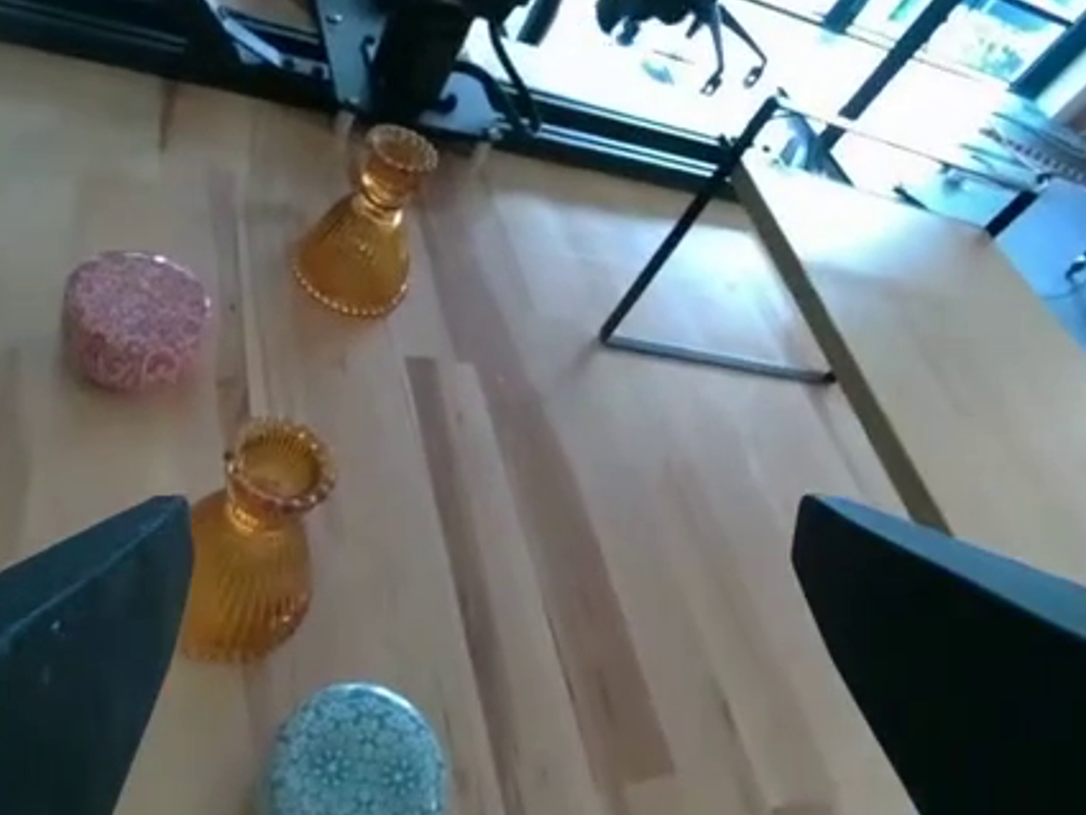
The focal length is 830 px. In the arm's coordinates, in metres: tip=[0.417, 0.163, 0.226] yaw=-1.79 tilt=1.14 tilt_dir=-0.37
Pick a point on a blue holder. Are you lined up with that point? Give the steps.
Blue holder: pixel (359, 754)
Spot straight below the gripper: below the image
Error right in the image ≈ 0.026 m
Error up in the image ≈ 0.038 m
Image right, in the arm's axes = (cos(yaw), sin(yaw)) = (cos(-1.79), sin(-1.79)) = (-0.217, -0.976)
Image up, in the arm's axes = (-sin(yaw), cos(yaw)) = (0.976, -0.217)
Move = error right × image right + error up × image up = 0.026 × (-0.217, -0.976) + 0.038 × (0.976, -0.217) = (0.031, -0.034) m
Target = tip + move = (0.417, 0.163) + (0.031, -0.034) = (0.448, 0.129) m
Length of the move = √(0.031² + (-0.034)²) = 0.046 m
Lined up (within 0.02 m)? 0.046 ≥ 0.02, so no
